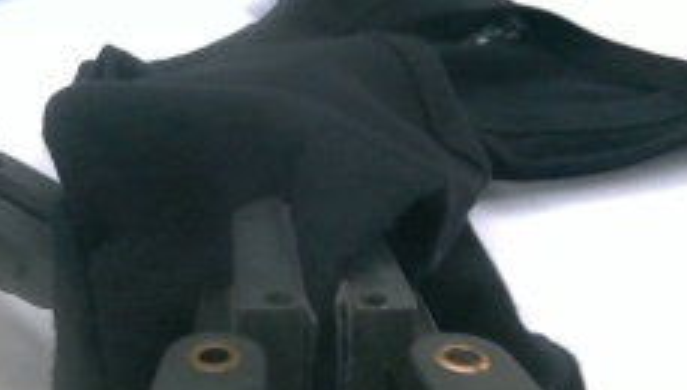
pixel x=601, y=343 distance from viewpoint: 20.9 cm
pixel x=469, y=19 distance from viewpoint: 30.3 cm
pixel x=646, y=7 distance from viewpoint: 35.5 cm
pixel x=598, y=373 distance from viewpoint: 20.2 cm
pixel x=325, y=4 distance from viewpoint: 30.9 cm
pixel x=562, y=88 distance from viewpoint: 29.6 cm
